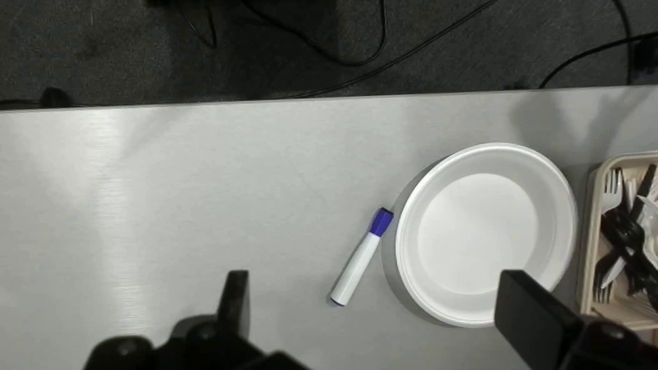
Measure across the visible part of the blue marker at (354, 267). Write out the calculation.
Real span ≈ 13.0 cm
Edge pixels: (335, 303), (387, 209)
Apparent span = √((387 - 335)² + (303 - 209)²) = 107 px
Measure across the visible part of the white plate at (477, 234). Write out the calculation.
Real span ≈ 23.8 cm
Edge pixels: (393, 287), (567, 181)
Apparent span = √((567 - 393)² + (287 - 181)²) = 204 px
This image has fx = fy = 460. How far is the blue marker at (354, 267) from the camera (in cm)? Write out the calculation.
Distance from the camera = focal length × real span / apparent span = 460 × 13.0 / 107 = 55.9 cm
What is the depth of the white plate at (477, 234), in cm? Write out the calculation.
Distance from the camera = focal length × real span / apparent span = 460 × 23.8 / 204 = 53.7 cm
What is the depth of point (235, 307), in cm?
12.9
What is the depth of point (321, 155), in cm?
53.0
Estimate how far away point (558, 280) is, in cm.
56.8
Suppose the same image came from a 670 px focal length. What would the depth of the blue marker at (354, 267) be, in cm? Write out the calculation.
Distance from the camera = focal length × real span / apparent span = 670 × 13.0 / 107 = 81.4 cm
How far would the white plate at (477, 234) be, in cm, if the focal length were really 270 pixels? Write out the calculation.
Distance from the camera = focal length × real span / apparent span = 270 × 23.8 / 204 = 31.5 cm
